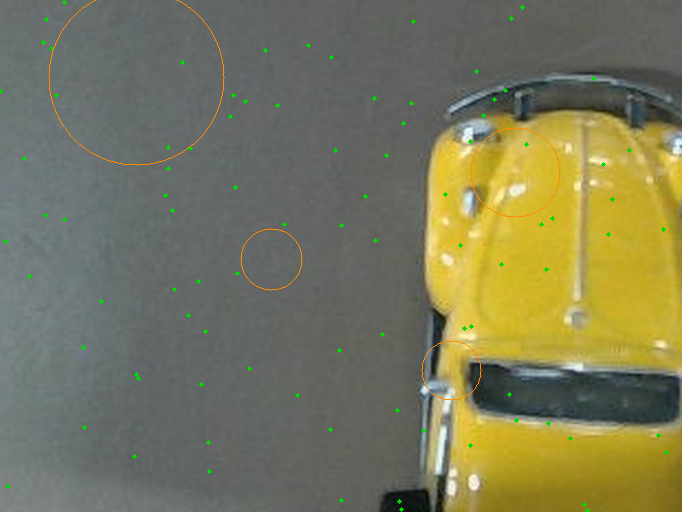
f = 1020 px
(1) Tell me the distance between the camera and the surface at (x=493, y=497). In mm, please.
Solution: 137 millimetres.
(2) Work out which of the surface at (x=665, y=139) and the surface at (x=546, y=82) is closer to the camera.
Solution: The surface at (x=665, y=139).
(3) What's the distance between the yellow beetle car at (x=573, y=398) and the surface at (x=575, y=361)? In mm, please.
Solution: 5 millimetres.
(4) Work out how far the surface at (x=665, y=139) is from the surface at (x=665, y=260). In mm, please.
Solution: 21 millimetres.
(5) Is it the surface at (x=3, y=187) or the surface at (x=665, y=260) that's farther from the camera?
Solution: The surface at (x=3, y=187).
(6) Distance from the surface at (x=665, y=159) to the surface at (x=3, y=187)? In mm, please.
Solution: 117 millimetres.
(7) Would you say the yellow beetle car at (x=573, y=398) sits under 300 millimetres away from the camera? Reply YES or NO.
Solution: YES.
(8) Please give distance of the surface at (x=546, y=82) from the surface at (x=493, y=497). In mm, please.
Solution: 75 millimetres.
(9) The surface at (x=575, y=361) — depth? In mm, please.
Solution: 140 millimetres.
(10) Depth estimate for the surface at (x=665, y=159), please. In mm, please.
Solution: 151 millimetres.
